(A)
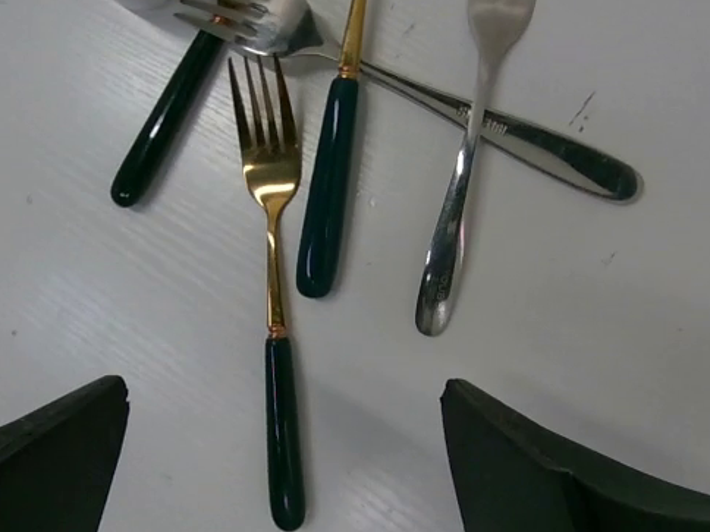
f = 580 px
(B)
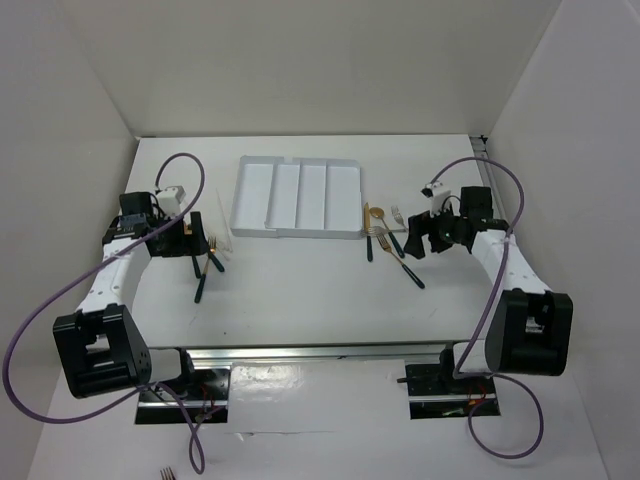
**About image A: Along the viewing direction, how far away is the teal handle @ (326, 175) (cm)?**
Approximately 21.9 centimeters

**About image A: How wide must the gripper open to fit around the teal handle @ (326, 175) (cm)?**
Approximately 1.5 centimeters

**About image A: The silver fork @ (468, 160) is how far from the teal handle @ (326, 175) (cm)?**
Approximately 5.3 centimeters

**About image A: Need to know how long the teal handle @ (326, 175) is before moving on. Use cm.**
Approximately 8.3 centimeters

